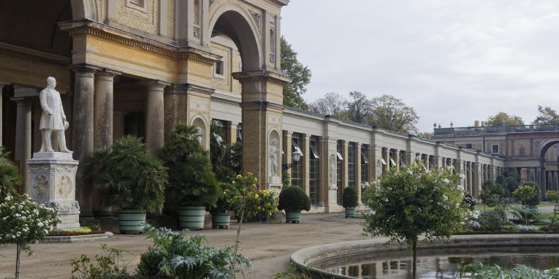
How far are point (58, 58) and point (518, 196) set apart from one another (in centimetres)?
2662

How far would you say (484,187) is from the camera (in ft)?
175

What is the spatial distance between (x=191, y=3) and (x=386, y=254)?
12.4 metres

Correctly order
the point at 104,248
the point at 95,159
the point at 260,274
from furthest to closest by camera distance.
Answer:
the point at 95,159 → the point at 260,274 → the point at 104,248

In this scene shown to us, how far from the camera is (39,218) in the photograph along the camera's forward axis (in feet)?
26.3

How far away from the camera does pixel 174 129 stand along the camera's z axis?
74.0ft

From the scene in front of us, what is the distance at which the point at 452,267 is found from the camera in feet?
45.9

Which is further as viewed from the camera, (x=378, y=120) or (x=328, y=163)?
(x=378, y=120)

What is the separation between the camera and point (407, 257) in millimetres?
16179

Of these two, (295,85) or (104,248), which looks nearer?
(104,248)

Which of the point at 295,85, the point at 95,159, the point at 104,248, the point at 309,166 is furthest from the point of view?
the point at 295,85

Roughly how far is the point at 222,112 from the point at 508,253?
823 inches

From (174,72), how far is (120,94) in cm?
341

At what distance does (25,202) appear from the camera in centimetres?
816

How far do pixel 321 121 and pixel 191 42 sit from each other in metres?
19.1

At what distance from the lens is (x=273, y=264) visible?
12.9 metres

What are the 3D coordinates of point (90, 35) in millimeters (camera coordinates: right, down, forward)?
(-5746, -3161, 19879)

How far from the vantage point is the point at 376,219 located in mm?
8604

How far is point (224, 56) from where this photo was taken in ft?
137

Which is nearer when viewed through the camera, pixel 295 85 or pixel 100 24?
pixel 100 24

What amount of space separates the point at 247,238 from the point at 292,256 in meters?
6.34

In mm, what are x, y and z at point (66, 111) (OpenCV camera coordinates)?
(-8356, -1101, 25615)

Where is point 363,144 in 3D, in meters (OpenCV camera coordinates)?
(6.25, 0.35, 48.39)
